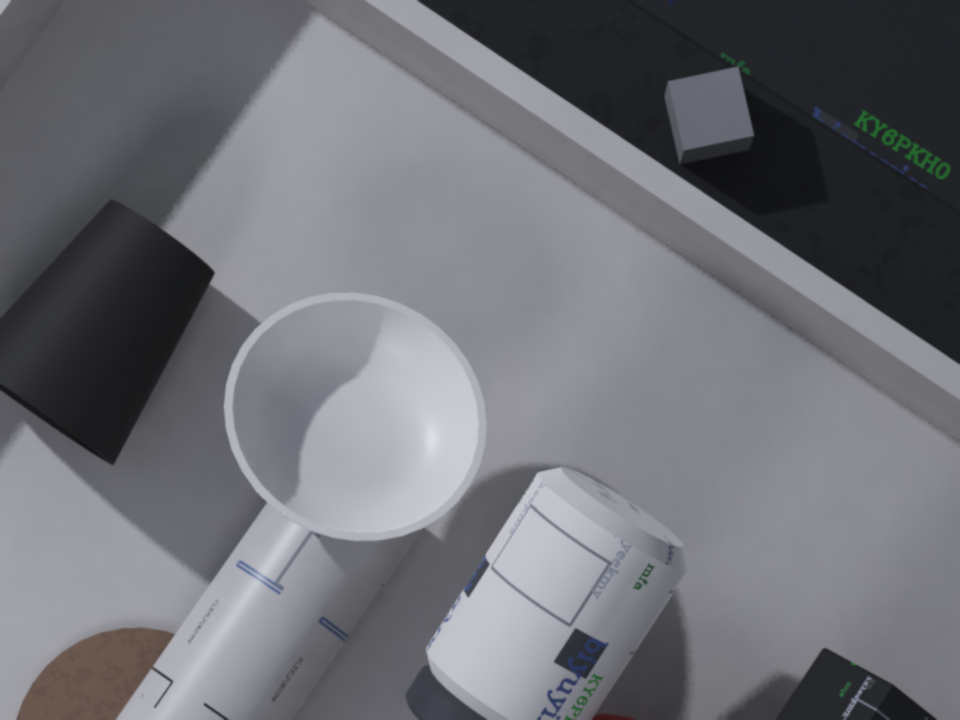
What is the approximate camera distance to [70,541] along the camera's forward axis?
1.397m

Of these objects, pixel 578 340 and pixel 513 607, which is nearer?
pixel 513 607

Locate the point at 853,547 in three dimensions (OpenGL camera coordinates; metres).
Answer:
(0.142, -0.071, -1.397)

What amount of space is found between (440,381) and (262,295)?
0.098 metres

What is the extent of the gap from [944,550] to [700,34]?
72.6 centimetres

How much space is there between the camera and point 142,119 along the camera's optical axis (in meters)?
1.420

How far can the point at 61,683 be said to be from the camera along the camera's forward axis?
1386 millimetres

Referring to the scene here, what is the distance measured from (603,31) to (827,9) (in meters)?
0.668

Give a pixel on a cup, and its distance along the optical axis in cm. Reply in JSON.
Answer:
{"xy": [101, 328], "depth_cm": 134.5}

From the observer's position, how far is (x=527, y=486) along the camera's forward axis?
1400 mm

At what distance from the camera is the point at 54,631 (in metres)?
1.393

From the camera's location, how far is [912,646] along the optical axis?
1.392 meters

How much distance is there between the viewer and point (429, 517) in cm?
131.5

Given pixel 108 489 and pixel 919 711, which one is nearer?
pixel 919 711

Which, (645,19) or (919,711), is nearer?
(919,711)

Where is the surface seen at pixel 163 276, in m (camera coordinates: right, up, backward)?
(-0.116, 0.031, -1.354)

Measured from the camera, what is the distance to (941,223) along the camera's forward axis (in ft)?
4.652

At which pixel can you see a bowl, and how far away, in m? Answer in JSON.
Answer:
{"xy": [355, 416], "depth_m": 1.348}

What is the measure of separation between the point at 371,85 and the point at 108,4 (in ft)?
0.351
